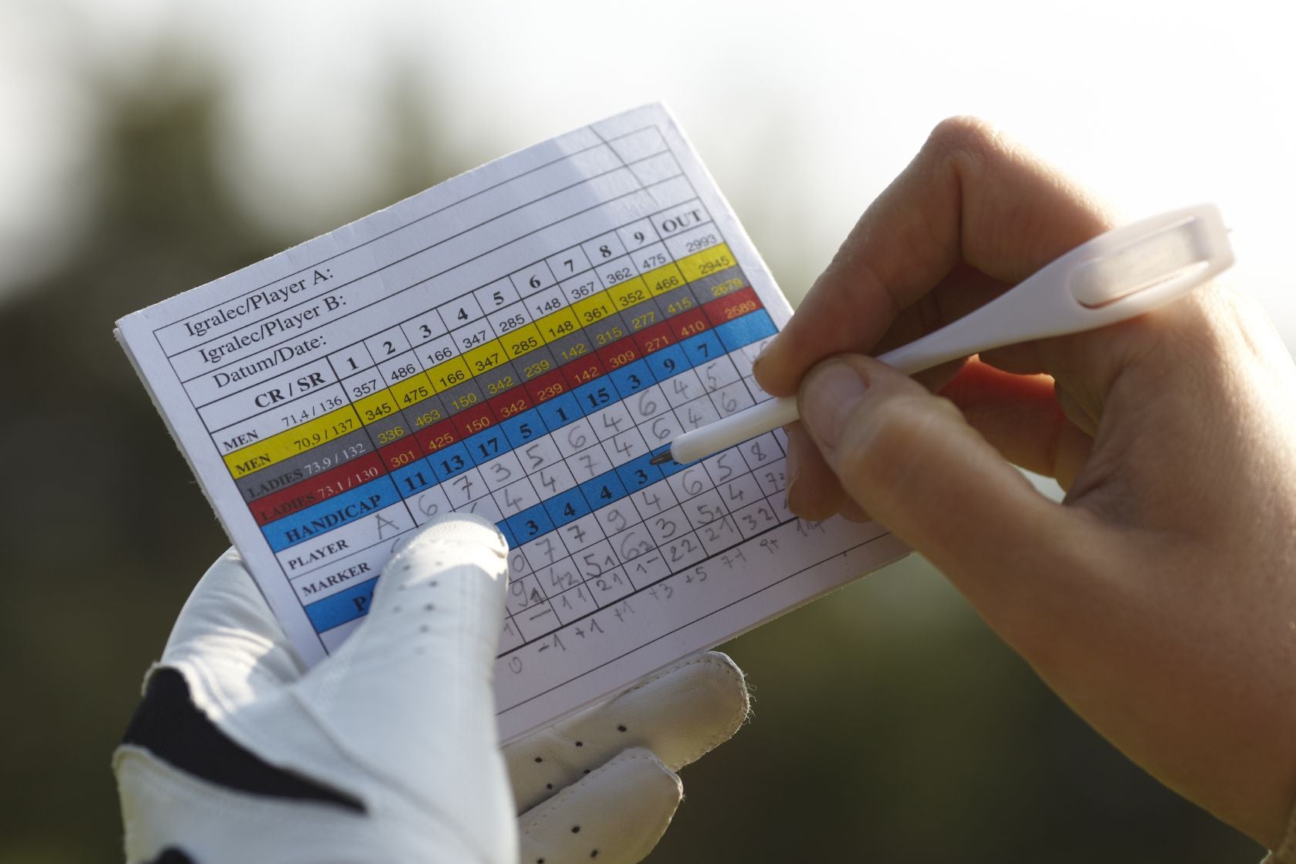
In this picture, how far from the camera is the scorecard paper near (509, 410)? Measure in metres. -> 0.285 m.
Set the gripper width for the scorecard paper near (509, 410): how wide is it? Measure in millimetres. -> 122 mm.
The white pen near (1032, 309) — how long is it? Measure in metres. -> 0.108 m.
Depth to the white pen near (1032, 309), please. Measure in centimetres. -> 24.9 cm.
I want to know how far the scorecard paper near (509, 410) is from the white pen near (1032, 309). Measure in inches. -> 4.0 in.
